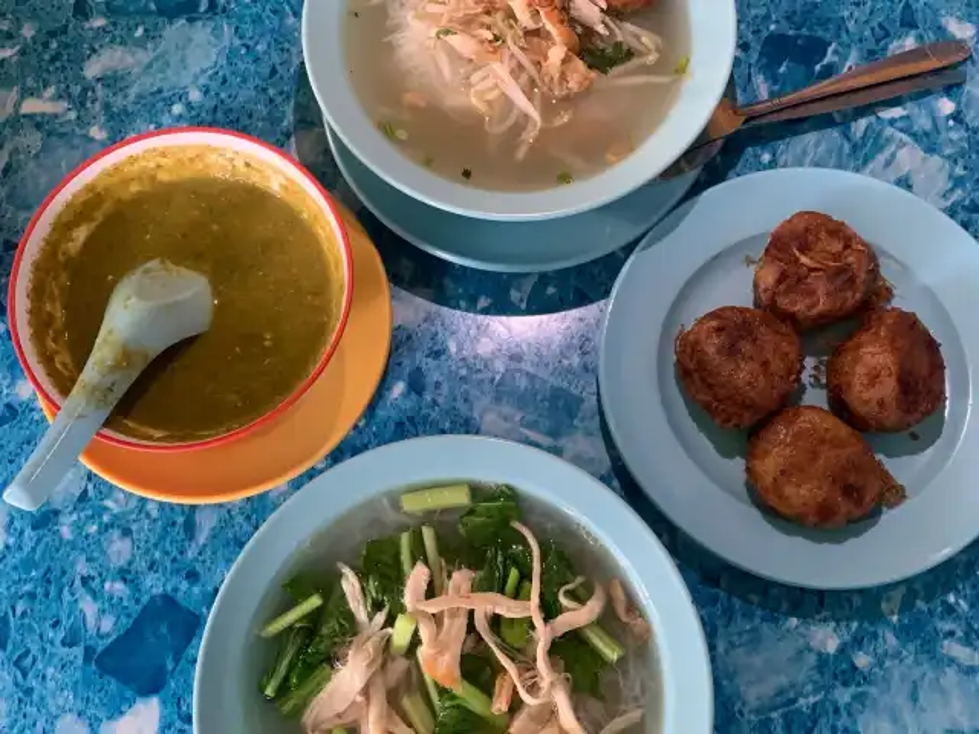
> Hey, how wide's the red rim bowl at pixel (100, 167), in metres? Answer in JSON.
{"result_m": 0.143}
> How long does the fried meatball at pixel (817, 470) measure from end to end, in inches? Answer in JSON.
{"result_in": 2.6}
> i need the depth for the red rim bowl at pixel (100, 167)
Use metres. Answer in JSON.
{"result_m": 0.612}
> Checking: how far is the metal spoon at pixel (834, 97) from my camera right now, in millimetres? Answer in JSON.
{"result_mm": 672}
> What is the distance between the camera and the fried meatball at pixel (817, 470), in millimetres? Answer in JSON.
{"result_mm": 622}
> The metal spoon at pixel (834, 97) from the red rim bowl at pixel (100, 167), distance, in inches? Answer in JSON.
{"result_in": 12.9}
